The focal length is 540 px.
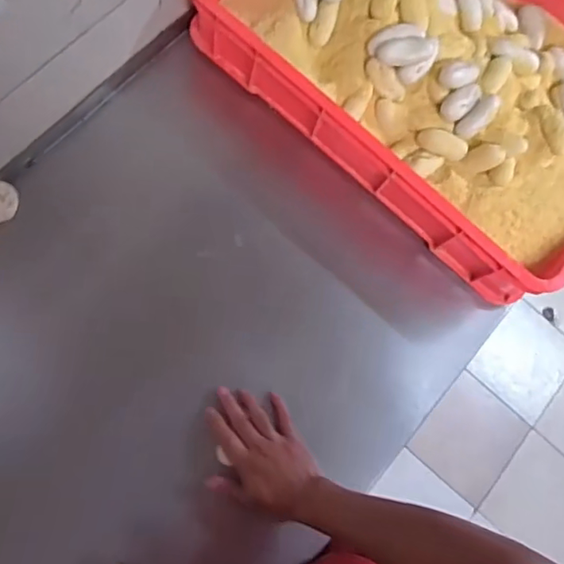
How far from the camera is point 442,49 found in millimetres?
724

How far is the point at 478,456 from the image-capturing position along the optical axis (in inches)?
61.69

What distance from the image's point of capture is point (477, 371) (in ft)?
5.306

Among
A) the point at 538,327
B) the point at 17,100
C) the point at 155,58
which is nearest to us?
the point at 17,100

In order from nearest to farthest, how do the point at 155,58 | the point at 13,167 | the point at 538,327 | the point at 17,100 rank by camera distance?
the point at 17,100, the point at 13,167, the point at 155,58, the point at 538,327

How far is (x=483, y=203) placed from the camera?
71.4 cm

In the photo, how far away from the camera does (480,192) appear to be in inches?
28.15

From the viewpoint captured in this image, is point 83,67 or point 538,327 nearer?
point 83,67

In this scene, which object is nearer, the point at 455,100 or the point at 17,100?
the point at 17,100

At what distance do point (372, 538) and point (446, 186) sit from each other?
0.438 meters

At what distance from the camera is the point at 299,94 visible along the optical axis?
0.693 meters

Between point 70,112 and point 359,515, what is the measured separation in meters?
0.602

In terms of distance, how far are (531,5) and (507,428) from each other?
1161 mm

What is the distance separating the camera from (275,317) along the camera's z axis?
26.74 inches

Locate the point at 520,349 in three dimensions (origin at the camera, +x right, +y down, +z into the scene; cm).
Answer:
(71.2, 20.8, 167.2)

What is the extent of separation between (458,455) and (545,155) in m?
1.059

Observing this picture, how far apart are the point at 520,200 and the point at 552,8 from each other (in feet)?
1.115

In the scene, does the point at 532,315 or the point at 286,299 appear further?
the point at 532,315

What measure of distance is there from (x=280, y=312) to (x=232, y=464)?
194mm

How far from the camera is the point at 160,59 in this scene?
76.8cm

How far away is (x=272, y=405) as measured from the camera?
665 millimetres

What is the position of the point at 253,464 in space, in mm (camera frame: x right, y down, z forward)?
(-35, 219, 636)

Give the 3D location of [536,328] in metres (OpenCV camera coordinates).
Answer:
(0.767, 0.145, 1.693)
